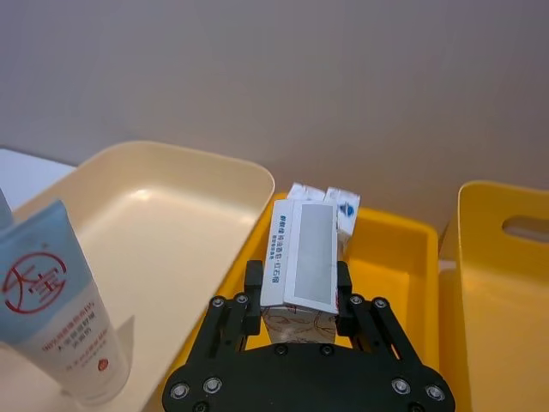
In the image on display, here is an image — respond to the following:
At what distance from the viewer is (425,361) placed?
245mm

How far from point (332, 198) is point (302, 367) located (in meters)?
0.231

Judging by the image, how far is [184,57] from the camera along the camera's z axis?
0.374m

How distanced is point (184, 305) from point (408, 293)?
244 mm

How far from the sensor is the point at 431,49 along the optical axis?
286 mm

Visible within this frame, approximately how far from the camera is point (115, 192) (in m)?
0.472

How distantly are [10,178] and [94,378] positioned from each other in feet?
1.392

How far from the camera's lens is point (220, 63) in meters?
0.363

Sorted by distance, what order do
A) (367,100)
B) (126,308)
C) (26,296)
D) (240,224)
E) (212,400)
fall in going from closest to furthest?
(212,400) < (26,296) < (367,100) < (126,308) < (240,224)

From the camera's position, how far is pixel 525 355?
325 mm

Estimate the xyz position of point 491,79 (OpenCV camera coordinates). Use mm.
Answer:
(183, -108, 285)

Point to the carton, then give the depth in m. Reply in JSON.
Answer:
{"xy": [301, 257], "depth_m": 0.155}

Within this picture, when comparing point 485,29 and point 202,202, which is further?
point 202,202

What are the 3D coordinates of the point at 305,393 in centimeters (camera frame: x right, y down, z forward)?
(1.0, 6.0, 10.7)

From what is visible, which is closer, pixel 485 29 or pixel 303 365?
pixel 303 365

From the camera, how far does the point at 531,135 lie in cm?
30.0

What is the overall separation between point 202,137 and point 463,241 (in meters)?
0.337

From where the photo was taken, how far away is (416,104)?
318 millimetres
